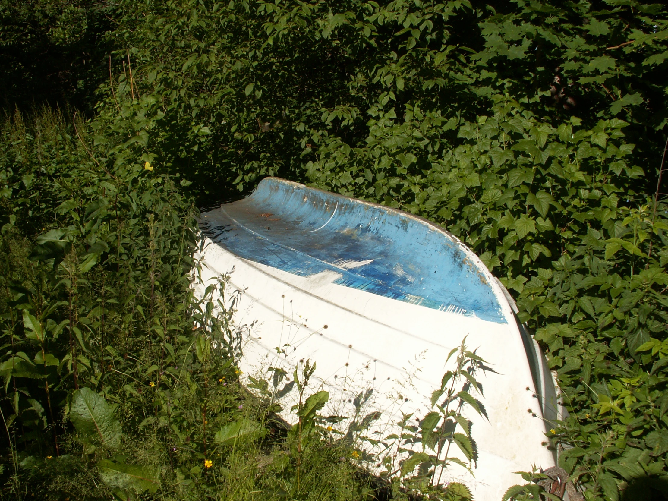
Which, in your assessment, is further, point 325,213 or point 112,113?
point 112,113

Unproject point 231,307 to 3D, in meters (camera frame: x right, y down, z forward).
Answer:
(-0.61, 0.34, 2.86)

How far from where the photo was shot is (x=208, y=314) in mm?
2740

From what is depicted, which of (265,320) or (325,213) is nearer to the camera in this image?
(265,320)

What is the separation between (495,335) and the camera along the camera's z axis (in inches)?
82.8

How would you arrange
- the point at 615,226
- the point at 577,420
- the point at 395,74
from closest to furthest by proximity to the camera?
the point at 577,420, the point at 615,226, the point at 395,74

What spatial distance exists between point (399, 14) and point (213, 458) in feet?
13.3

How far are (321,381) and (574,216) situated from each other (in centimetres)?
165

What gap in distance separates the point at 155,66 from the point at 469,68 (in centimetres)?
298

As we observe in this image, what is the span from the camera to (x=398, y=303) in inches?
93.0

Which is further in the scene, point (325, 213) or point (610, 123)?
point (325, 213)

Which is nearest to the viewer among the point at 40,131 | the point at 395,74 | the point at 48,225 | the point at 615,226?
the point at 615,226

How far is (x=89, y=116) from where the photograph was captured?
932cm

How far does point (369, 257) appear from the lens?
10.0ft

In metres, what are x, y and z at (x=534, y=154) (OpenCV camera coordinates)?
(1.11, -0.53, 2.65)

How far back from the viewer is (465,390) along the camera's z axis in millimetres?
2021

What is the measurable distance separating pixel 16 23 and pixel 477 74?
9435mm

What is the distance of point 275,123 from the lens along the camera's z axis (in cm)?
519

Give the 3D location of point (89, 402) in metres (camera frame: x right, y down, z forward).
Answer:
(-1.02, 0.64, 2.01)

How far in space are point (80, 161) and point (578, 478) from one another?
443 centimetres

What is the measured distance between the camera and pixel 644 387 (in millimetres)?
1946

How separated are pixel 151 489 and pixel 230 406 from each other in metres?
0.61

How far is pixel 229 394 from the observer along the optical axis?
249 cm
